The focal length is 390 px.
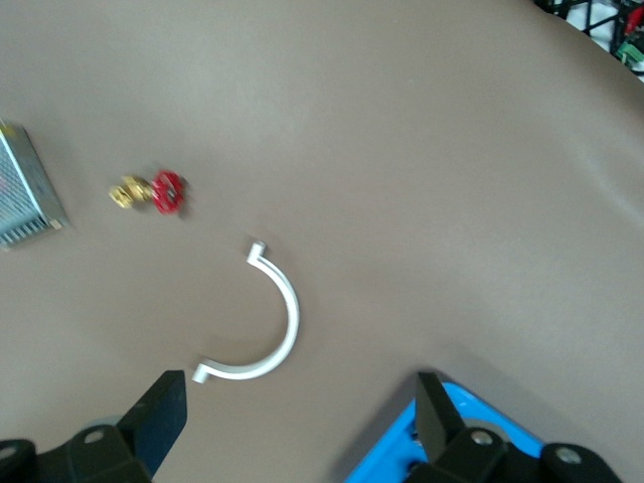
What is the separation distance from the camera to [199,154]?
1.579 feet

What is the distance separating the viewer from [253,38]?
45.9cm

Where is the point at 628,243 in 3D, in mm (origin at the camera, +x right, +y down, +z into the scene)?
(373, -3, 476)

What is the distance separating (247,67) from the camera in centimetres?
46.4

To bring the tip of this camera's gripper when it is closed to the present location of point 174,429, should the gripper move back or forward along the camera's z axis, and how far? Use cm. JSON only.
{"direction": "back", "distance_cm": 2.5}

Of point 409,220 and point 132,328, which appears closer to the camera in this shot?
point 409,220

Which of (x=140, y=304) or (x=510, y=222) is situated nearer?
(x=510, y=222)

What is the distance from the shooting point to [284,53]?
46.0 centimetres

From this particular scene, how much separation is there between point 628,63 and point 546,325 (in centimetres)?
32.2

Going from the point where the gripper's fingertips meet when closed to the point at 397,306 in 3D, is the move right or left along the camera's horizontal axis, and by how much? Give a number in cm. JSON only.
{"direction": "right", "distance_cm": 10.3}

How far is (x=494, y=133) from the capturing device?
0.464 m

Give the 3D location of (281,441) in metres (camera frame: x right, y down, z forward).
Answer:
(-0.060, 0.268, 0.533)

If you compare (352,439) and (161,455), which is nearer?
(161,455)

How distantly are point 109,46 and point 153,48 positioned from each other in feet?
0.178

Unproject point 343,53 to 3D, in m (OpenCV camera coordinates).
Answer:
(0.022, -0.226, 0.458)

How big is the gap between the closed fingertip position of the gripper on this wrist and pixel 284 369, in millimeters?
370

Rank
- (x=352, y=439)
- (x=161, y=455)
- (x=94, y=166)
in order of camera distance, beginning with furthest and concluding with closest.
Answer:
1. (x=352, y=439)
2. (x=94, y=166)
3. (x=161, y=455)

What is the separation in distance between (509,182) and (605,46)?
0.184 meters

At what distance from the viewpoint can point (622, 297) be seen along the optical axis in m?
0.486

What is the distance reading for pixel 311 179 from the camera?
1.577ft

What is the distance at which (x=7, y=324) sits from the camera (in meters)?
0.524

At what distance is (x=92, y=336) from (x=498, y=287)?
0.539m

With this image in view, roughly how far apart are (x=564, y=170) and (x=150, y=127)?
19.97 inches

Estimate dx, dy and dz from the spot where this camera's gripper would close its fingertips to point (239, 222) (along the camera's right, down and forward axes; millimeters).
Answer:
(-97, -91, 328)

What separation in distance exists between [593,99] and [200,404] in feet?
2.052

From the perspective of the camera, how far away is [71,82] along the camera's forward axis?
1.555ft

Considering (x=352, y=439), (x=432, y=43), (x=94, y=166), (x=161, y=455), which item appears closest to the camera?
(x=161, y=455)
